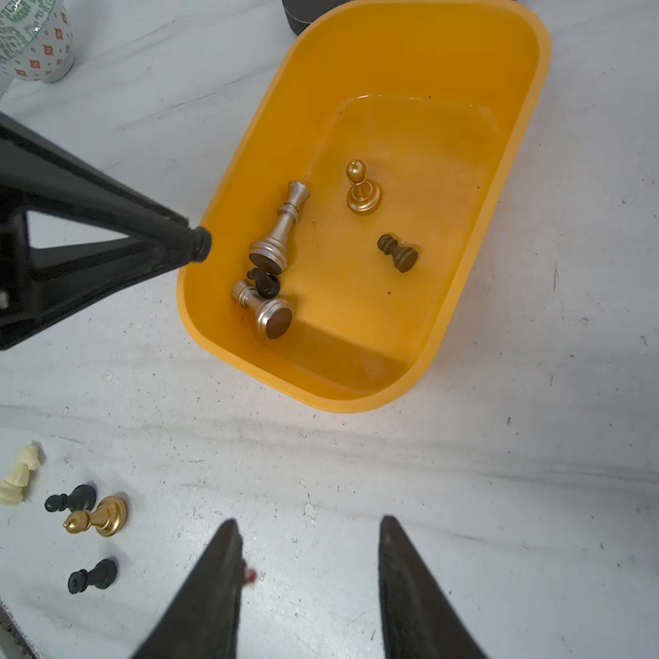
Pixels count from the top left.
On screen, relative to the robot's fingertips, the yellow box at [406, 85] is higher.
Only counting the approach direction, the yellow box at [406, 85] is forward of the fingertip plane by 10.4 in.
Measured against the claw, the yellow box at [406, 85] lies right.
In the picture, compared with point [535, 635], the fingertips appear higher.
